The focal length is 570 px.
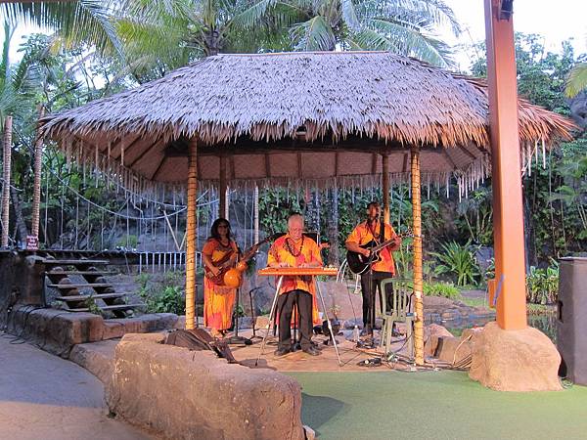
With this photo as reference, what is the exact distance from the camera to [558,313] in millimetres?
5242

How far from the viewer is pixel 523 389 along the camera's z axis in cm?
470

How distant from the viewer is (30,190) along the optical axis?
1681 centimetres

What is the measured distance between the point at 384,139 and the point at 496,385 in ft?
9.45

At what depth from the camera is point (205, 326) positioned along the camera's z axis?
725 centimetres

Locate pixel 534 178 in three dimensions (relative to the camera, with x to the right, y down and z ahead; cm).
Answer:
(792, -136, 1875)

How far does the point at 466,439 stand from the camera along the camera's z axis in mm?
3461

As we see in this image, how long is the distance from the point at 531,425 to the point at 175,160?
229 inches

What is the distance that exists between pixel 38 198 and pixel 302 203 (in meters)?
8.54

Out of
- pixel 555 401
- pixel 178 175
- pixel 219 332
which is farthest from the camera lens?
pixel 178 175

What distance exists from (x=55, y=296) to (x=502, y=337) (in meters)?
6.96

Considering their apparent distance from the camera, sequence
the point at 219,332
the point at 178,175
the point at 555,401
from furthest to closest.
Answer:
the point at 178,175 → the point at 219,332 → the point at 555,401

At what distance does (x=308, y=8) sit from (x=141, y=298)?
8685 millimetres

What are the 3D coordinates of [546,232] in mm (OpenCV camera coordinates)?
(8391, 406, 18953)

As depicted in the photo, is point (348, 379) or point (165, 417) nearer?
point (165, 417)

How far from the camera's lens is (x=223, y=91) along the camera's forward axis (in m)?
6.09

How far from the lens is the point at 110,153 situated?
22.6ft

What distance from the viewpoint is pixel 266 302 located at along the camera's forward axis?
1141cm

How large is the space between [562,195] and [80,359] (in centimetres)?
1437

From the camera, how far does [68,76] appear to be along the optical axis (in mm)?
19938

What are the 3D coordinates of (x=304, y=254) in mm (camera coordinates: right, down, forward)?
(125, 387, 6371)

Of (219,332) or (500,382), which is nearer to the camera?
(500,382)
